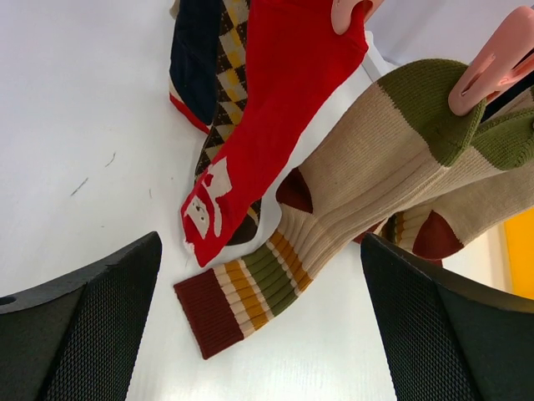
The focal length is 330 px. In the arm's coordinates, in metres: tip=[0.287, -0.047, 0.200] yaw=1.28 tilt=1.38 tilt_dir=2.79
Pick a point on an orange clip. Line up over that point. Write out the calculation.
Orange clip: at (494, 71)
Going straight down, the gripper lands at: (199, 310)
Gap right in the picture: about 0.071 m
Gap up in the picture: about 0.052 m
Picture right, in the arm's axes = (cos(yaw), sin(yaw)) = (cos(1.28), sin(1.28)) = (0.287, 0.958)
Picture up, in the arm's axes = (-sin(yaw), cos(yaw)) = (-0.958, 0.287)
Move = gap right * picture right + gap up * picture up = 0.071 * (0.287, 0.958) + 0.052 * (-0.958, 0.287) = (-0.029, 0.083) m
Goal = tip + move = (0.287, -0.047) + (-0.029, 0.083) = (0.258, 0.036) m
Distance to move = sqrt((-0.029)^2 + 0.083^2) = 0.088 m
Already lined up (within 0.02 m)? 0.088 >= 0.02, so no
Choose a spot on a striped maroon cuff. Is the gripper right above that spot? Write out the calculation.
Striped maroon cuff: at (215, 329)
Going straight down, the gripper lands at: (199, 310)
Gap right in the picture: about 0.016 m
Gap up in the picture: about -0.016 m
Picture right, in the arm's axes = (cos(yaw), sin(yaw)) = (cos(1.28), sin(1.28)) = (0.287, 0.958)
Picture up, in the arm's axes = (-sin(yaw), cos(yaw)) = (-0.958, 0.287)
Move = gap right * picture right + gap up * picture up = 0.016 * (0.287, 0.958) + (-0.016) * (-0.958, 0.287) = (0.020, 0.011) m
Goal = tip + move = (0.287, -0.047) + (0.020, 0.011) = (0.307, -0.036) m
Distance to move = sqrt(0.020^2 + 0.011^2) = 0.023 m
Lined up (within 0.02 m)? 0.023 >= 0.02, so no
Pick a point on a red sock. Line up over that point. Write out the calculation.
Red sock: at (299, 60)
Going straight down, the gripper lands at: (199, 310)
Gap right in the picture: about 0.013 m
Gap up in the picture: about 0.096 m
Picture right, in the arm's axes = (cos(yaw), sin(yaw)) = (cos(1.28), sin(1.28)) = (0.287, 0.958)
Picture up, in the arm's axes = (-sin(yaw), cos(yaw)) = (-0.958, 0.287)
Move = gap right * picture right + gap up * picture up = 0.013 * (0.287, 0.958) + 0.096 * (-0.958, 0.287) = (-0.088, 0.040) m
Goal = tip + move = (0.287, -0.047) + (-0.088, 0.040) = (0.199, -0.007) m
Distance to move = sqrt((-0.088)^2 + 0.040^2) = 0.097 m
Already lined up (within 0.02 m)? 0.097 >= 0.02, so no
